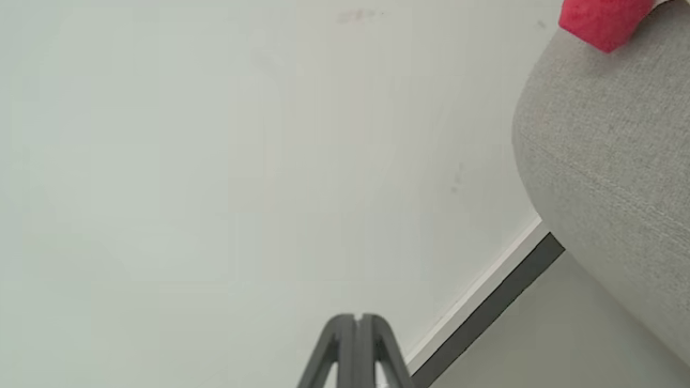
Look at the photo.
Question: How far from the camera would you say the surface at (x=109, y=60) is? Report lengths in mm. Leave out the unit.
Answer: 609

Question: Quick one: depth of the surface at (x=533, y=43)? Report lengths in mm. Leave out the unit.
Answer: 650

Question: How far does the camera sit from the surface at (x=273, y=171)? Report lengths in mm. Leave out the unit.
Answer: 663

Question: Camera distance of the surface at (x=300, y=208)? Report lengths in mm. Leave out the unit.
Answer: 681

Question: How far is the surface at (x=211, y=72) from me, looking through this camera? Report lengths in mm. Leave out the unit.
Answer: 623

